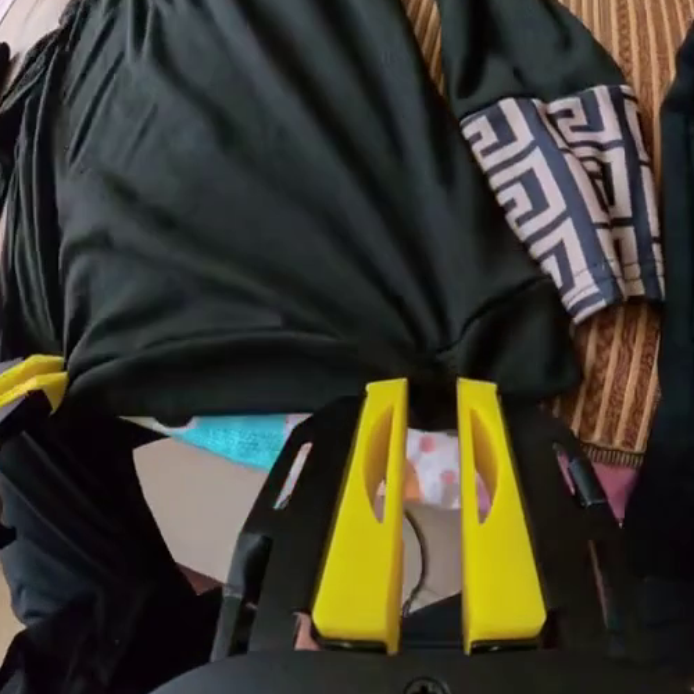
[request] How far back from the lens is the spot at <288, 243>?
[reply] approximately 7.9 in
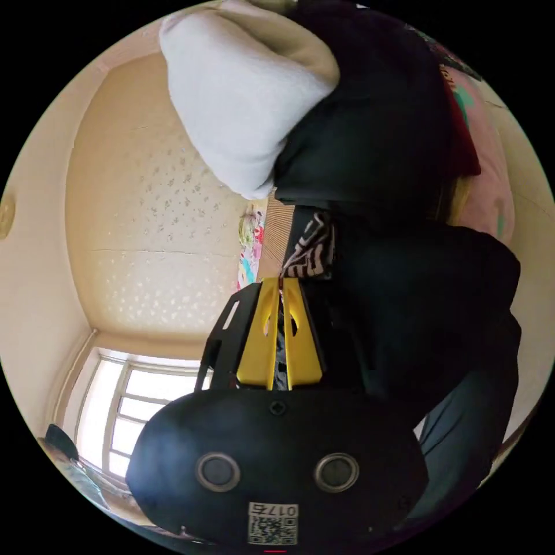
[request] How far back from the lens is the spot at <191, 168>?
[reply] approximately 42.6 in
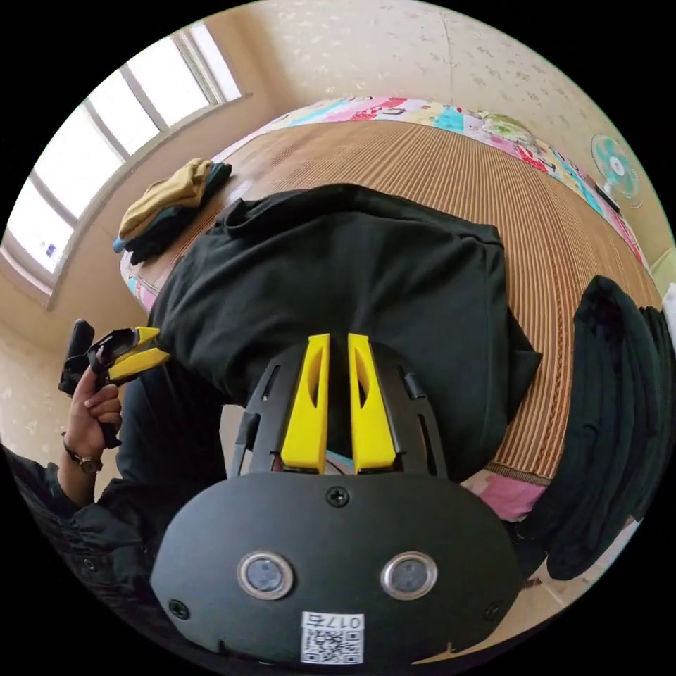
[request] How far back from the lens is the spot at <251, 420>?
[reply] approximately 2.8 in
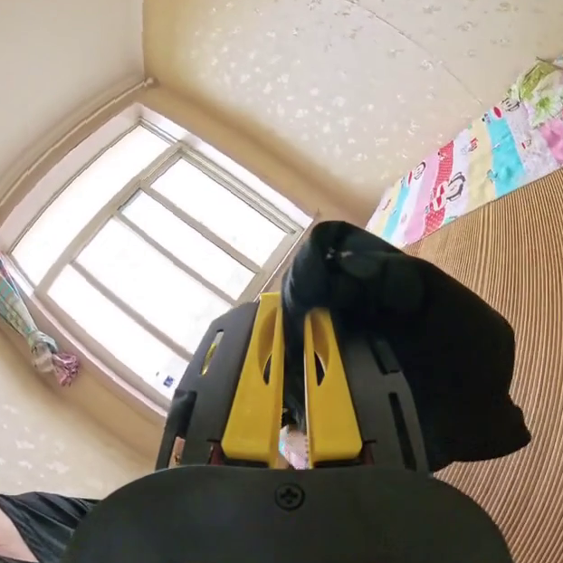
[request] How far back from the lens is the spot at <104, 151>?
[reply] approximately 72.1 in
